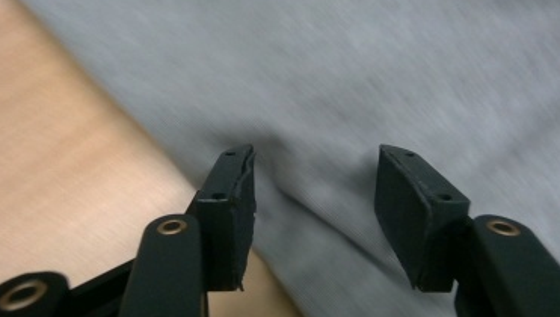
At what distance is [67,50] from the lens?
14.6 centimetres

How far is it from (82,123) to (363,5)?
0.133m

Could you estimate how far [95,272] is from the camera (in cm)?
11.3

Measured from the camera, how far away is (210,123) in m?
0.119

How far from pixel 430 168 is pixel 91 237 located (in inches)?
4.52

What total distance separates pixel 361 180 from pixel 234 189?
0.165 ft

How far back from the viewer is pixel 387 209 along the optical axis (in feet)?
0.305

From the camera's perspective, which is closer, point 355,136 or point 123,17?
point 355,136

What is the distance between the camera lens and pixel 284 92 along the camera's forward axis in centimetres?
12.6

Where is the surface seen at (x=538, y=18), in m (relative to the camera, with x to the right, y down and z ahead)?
(0.116, -0.063, 0.144)

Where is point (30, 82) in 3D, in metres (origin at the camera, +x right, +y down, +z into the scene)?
(-0.110, -0.034, 0.144)

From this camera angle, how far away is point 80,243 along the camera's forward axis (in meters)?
0.117

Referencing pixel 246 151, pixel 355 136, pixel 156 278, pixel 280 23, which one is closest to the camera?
pixel 156 278

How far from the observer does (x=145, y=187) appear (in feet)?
0.410

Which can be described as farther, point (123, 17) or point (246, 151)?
point (123, 17)

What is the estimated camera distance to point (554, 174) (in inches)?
4.44

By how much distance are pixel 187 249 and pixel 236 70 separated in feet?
0.288

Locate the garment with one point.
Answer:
[387,70]
